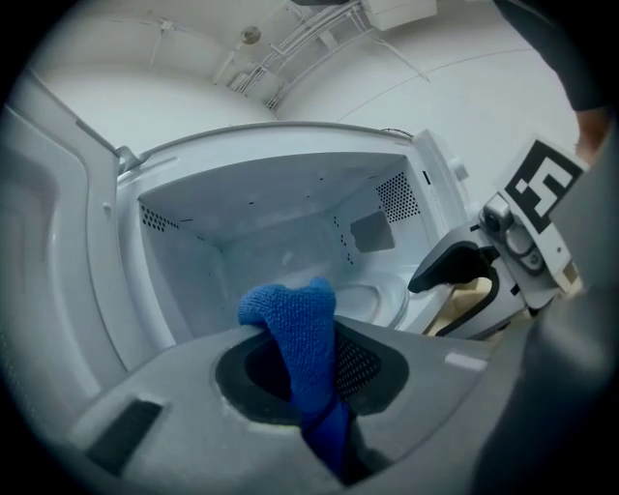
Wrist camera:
Of the two, point 188,144 and point 325,115, which is closest to the camera?

point 188,144

Is the blue cloth at 302,341 farther from the camera than point 362,240, or is it the other way around?

point 362,240

Of the two, point 180,199 and point 205,275, which is closest to the camera?

point 180,199

Does point 412,271 appear closer to the camera than point 250,140 in this picture?

no

